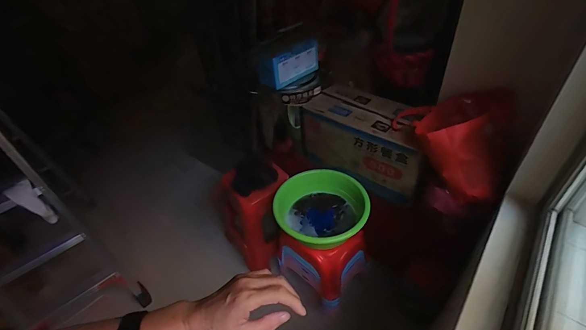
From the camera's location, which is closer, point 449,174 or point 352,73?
point 449,174

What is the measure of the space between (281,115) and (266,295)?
113.1 cm

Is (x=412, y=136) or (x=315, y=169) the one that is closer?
(x=412, y=136)

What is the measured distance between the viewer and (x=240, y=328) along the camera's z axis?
0.38m

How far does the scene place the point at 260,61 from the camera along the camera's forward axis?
1.30m

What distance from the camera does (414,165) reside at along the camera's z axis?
104.1 cm

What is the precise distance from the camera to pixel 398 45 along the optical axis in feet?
3.89

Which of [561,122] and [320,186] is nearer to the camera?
[561,122]

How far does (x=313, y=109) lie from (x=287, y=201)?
39.7 cm

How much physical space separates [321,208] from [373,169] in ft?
0.92

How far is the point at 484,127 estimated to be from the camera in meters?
0.89

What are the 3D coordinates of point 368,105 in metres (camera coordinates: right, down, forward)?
(0.297, -0.232, 1.213)

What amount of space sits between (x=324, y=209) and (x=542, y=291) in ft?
2.59

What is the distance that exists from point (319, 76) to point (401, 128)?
0.46m

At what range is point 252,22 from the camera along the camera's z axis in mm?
1491

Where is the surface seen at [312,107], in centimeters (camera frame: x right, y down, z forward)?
(8.1, -23.4, 125.0)

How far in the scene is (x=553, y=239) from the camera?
0.66 m

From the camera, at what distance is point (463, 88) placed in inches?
42.68

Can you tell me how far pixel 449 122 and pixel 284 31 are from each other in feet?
2.25

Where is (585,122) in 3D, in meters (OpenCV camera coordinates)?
(0.603, -0.087, 0.636)

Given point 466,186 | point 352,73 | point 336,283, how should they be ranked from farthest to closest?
point 352,73 → point 336,283 → point 466,186

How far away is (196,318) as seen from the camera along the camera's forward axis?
0.39 m

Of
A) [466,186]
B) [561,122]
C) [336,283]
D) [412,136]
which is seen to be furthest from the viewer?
[336,283]
